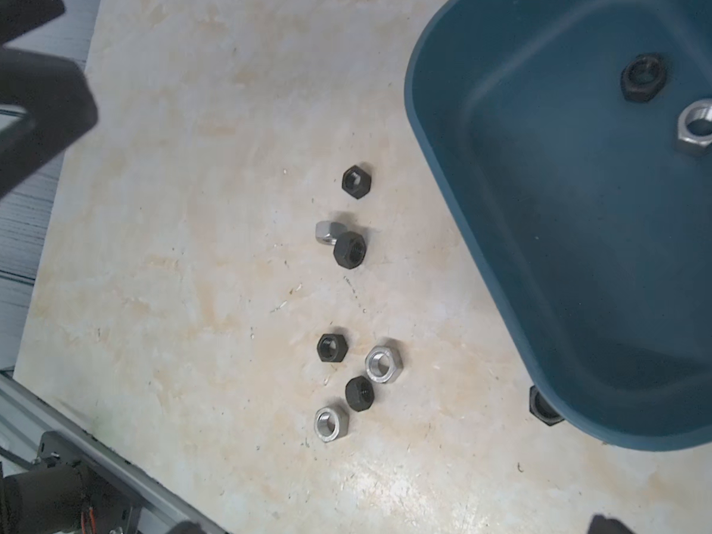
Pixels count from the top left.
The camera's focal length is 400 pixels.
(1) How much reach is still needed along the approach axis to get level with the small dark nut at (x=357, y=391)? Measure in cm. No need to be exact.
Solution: 16 cm forward.
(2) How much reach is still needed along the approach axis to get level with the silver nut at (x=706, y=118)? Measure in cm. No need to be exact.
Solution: 17 cm forward.
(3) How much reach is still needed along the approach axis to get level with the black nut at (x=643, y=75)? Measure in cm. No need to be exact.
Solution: 20 cm forward.
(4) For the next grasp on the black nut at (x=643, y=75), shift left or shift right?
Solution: Looks like right.
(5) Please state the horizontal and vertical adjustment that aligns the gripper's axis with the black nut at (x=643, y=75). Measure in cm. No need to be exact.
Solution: It's 14 cm right and 9 cm up.
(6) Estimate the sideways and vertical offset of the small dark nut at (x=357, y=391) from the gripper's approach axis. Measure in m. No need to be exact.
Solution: You'd move 0.03 m left and 0.09 m down.
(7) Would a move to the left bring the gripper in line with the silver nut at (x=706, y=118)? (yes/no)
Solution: No.
